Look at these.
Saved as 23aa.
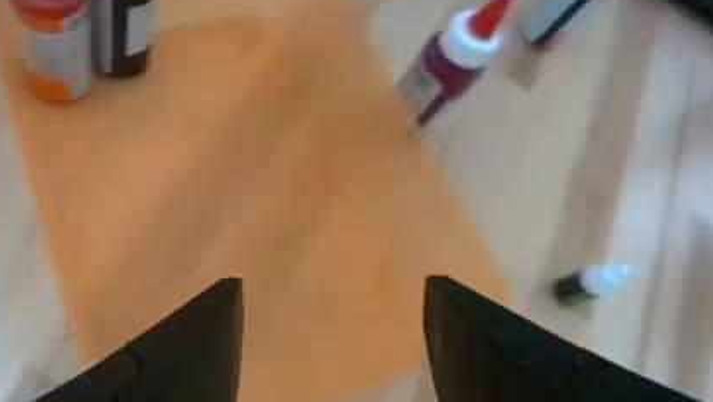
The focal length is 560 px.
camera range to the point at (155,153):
31cm
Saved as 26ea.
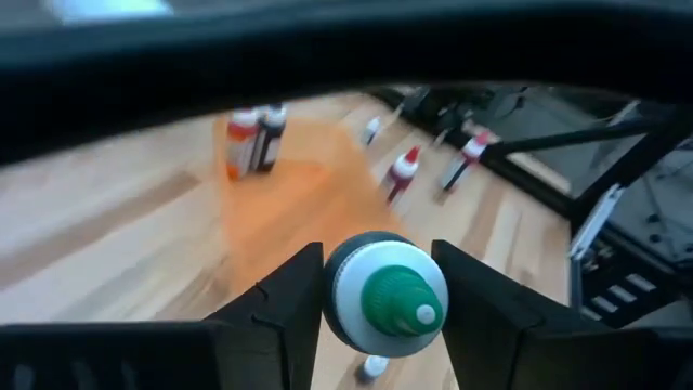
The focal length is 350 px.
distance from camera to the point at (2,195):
34cm
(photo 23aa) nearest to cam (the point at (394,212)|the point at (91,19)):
the point at (91,19)
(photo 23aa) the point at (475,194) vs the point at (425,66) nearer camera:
the point at (425,66)
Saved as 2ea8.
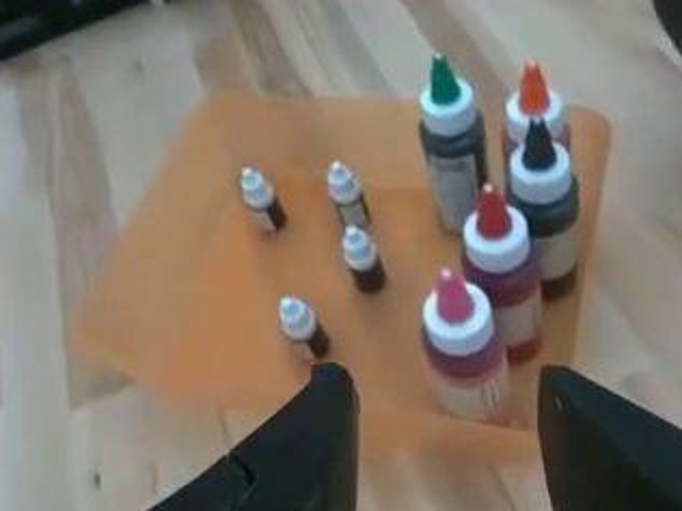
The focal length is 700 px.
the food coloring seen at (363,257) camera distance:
39cm
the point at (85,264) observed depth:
49cm
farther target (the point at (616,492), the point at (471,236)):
the point at (471,236)
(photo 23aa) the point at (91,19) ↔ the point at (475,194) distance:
26cm
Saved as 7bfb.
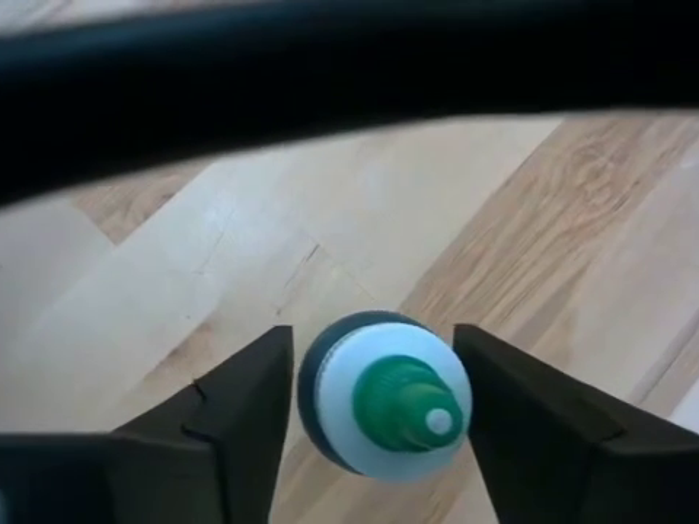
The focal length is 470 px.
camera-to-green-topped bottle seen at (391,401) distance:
8cm
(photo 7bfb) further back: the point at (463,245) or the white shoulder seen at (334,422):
the point at (463,245)
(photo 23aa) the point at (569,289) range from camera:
37cm
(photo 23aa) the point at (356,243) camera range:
33cm
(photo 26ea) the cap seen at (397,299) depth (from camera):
8cm
